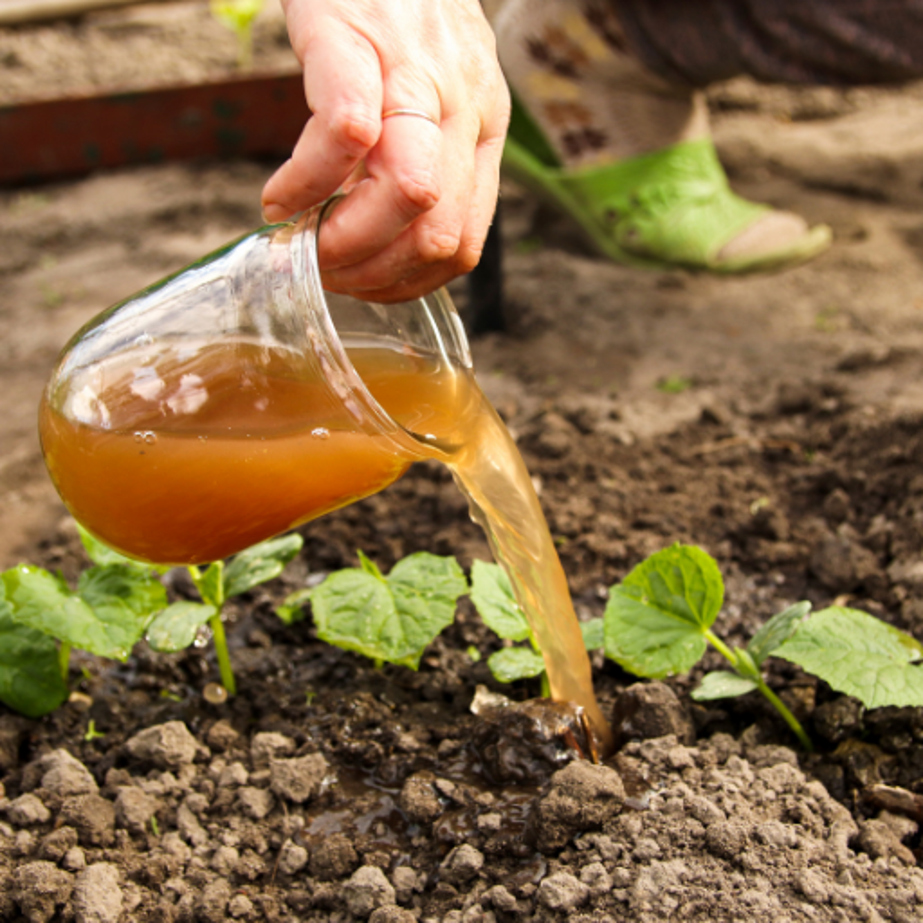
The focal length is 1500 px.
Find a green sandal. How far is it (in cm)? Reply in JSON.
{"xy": [651, 204], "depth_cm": 98.1}
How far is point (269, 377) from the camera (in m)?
0.484
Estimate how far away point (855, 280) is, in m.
0.949
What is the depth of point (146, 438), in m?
0.483
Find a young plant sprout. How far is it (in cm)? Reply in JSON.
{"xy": [384, 606], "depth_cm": 59.1}
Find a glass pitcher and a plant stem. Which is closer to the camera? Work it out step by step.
Glass pitcher: at (246, 402), depth ~ 48.1 cm
Plant stem: at (222, 655), depth ~ 61.1 cm
Comparison: 48.1 < 61.1
Closer: glass pitcher
